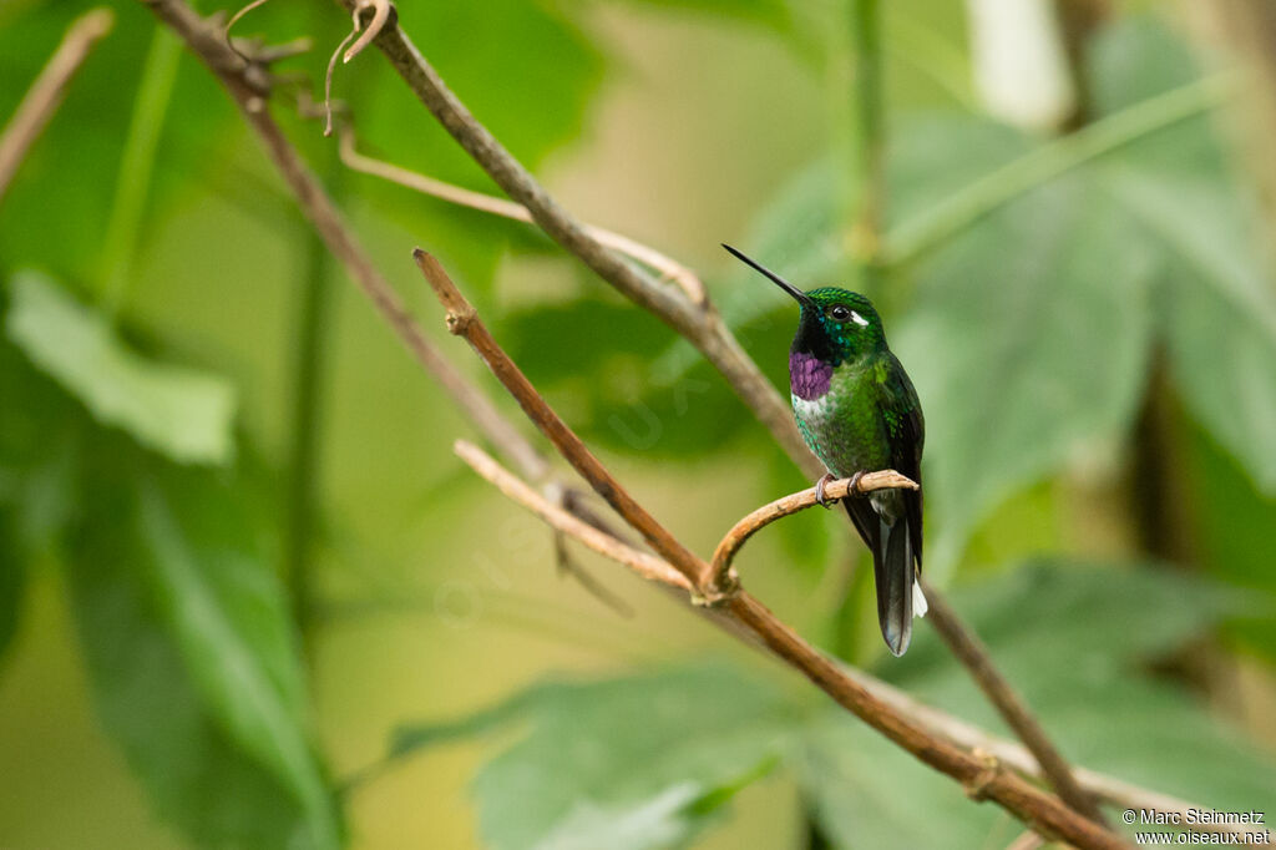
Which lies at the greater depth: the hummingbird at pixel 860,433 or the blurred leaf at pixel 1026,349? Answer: The blurred leaf
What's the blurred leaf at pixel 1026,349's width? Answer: 8.2 cm
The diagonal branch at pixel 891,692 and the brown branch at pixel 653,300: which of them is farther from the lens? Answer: The diagonal branch
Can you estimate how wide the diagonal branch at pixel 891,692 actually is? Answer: 0.5 cm
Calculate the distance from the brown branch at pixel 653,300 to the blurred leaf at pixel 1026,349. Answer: 21.0 cm
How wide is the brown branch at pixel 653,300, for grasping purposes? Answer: 0.7 cm
